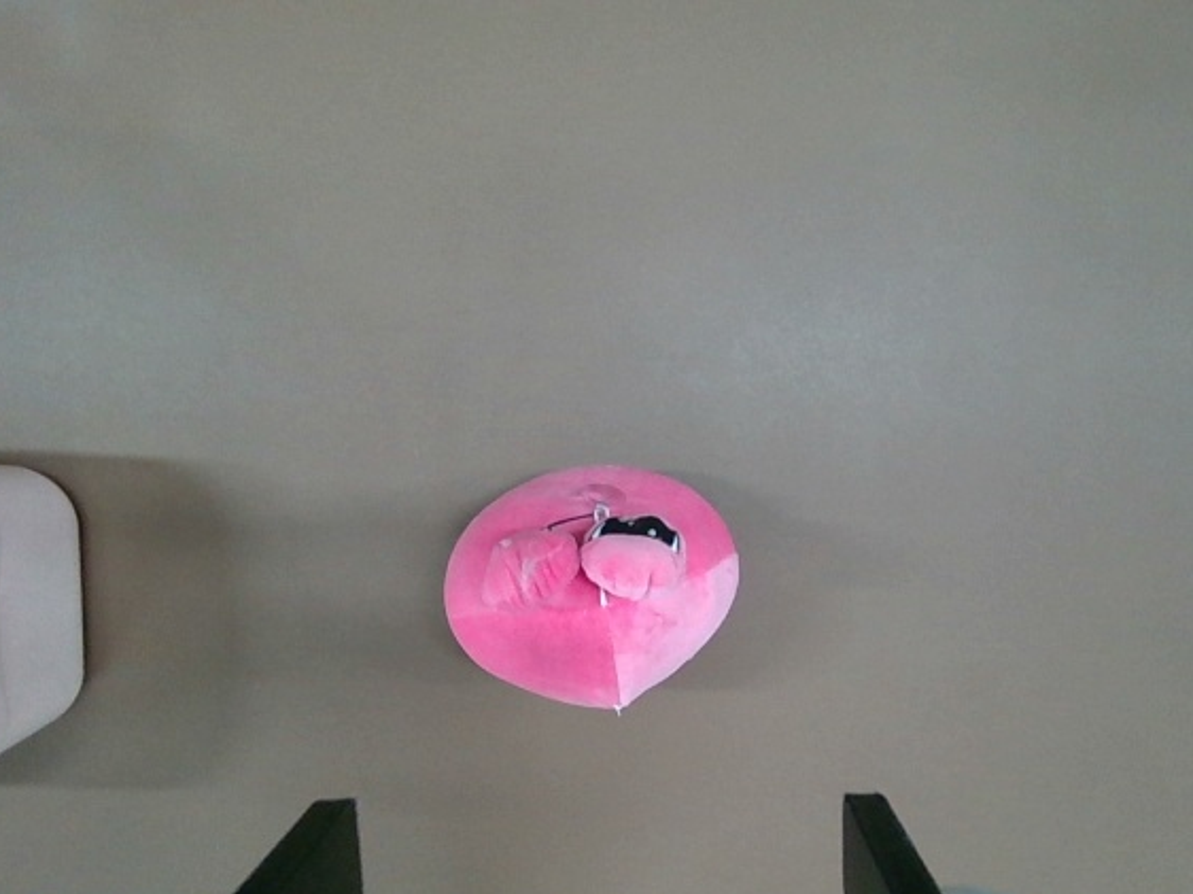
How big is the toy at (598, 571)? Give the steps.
True size ≈ 17.2 cm
Edge pixels: (496, 674), (685, 485)
Size in pixels = √((685 - 496)² + (674 - 485)²) = 267 px
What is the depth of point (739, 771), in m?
0.63
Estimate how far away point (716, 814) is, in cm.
63.2
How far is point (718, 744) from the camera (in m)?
0.62
